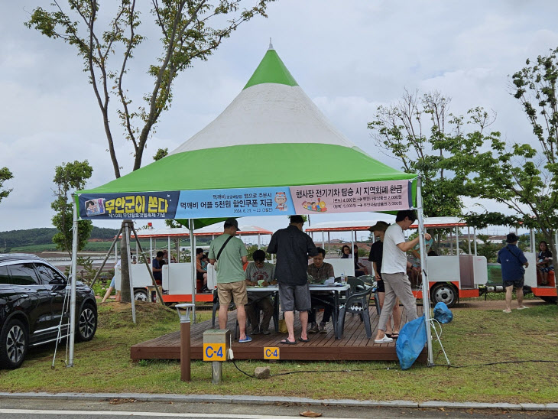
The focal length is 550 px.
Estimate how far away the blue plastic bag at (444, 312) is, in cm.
746.9
